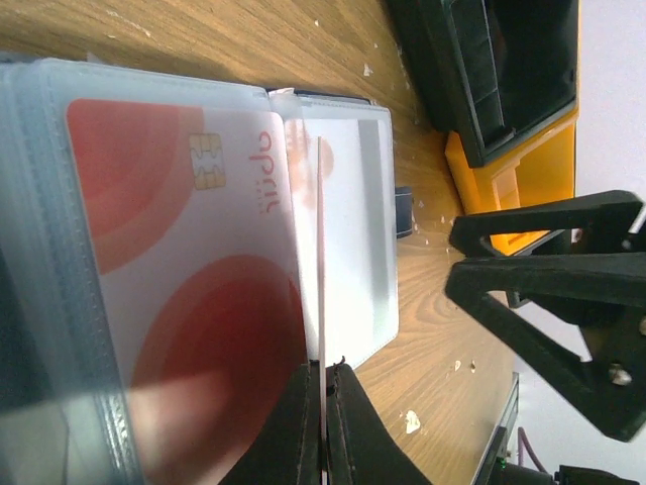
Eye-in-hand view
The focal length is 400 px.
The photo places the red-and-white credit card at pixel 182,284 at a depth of 8 cm.
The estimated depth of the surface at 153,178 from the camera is 7 cm.
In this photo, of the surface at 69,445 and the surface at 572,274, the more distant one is the surface at 572,274.
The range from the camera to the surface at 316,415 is 7 cm.
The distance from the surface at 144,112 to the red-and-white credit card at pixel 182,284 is 3 cm.
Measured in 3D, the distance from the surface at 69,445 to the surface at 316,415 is 4 cm.
